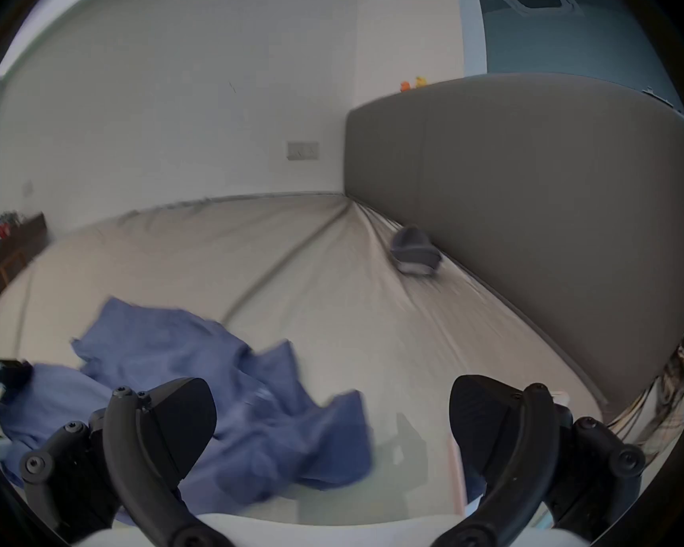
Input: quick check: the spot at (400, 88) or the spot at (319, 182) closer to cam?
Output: spot at (400, 88)
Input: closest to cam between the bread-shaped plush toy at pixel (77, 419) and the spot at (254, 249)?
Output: no bread-shaped plush toy visible
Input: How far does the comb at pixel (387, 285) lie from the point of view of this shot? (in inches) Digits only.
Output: comb not visible
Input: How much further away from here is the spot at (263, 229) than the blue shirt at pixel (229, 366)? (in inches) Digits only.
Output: 18.0
